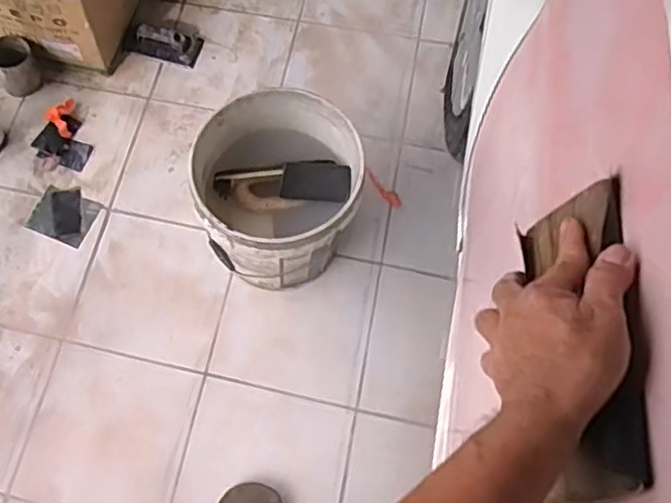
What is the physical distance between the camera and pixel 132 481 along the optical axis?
1.282 metres

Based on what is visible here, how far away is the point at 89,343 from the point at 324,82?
81.0 cm

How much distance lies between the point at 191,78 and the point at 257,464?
3.014 feet

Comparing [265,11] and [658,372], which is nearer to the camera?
[658,372]

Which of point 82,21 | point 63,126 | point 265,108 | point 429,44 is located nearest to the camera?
point 265,108

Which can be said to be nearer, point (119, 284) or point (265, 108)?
point (265, 108)

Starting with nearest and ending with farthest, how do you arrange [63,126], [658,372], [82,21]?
1. [658,372]
2. [82,21]
3. [63,126]

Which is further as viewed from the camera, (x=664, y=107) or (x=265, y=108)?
(x=265, y=108)

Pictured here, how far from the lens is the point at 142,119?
61.22 inches

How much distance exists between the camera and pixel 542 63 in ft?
2.412

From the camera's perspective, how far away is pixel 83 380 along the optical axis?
132.5 centimetres

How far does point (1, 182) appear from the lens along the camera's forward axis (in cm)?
147.6

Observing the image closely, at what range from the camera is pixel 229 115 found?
3.973 feet

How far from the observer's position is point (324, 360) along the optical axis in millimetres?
1387

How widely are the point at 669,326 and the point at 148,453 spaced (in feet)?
3.573

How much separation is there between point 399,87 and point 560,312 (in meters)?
1.250

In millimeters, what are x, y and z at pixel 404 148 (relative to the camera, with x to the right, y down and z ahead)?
(151, -240, 1566)

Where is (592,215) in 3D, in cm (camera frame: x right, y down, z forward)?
(18.7, -2.8, 52.5)

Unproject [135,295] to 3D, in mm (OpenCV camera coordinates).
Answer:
(-426, 94, 1377)

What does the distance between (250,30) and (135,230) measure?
62.8cm

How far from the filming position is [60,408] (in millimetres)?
1309

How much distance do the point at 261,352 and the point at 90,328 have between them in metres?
0.364

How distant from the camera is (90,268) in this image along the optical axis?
1.402 metres
